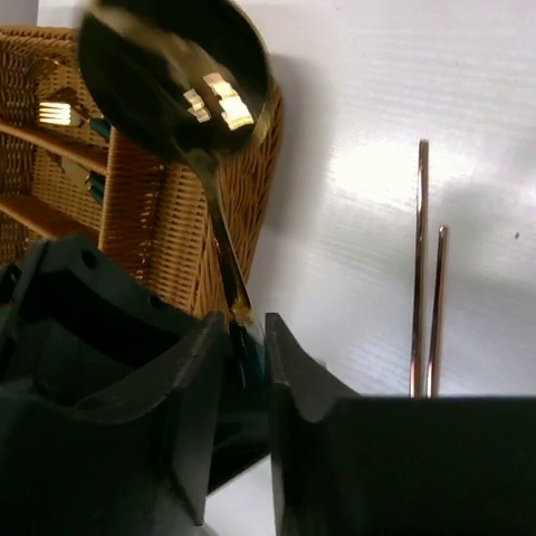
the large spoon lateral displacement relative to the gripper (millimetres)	left by 27
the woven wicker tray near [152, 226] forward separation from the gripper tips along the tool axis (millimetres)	204
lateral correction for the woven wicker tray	left
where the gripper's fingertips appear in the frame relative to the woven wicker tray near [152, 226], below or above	below
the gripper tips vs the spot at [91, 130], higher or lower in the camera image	lower
